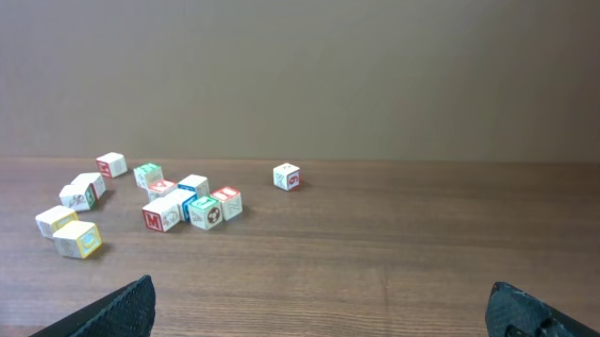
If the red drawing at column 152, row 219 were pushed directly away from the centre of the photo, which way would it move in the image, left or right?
left

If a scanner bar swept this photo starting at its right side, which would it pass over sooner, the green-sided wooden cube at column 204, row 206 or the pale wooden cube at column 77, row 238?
the green-sided wooden cube

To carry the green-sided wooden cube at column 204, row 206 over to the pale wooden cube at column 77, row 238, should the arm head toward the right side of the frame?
no

